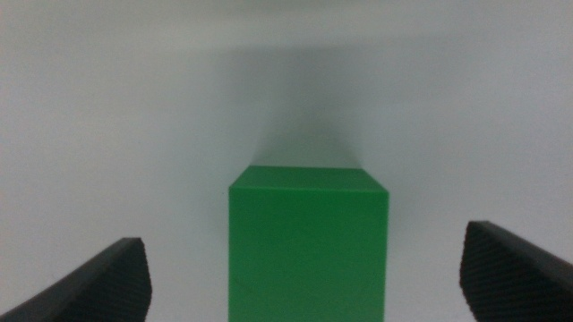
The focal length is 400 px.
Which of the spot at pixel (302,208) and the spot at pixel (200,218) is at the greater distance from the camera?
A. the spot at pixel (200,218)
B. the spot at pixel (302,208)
A

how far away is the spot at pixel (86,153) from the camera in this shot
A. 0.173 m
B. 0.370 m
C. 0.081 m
A

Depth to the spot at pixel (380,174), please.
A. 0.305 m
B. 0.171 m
B

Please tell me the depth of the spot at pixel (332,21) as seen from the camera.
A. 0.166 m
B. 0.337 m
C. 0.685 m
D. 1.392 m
A

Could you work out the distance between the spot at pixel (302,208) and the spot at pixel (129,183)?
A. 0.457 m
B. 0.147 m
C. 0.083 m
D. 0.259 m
C

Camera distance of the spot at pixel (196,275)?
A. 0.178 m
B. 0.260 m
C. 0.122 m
A

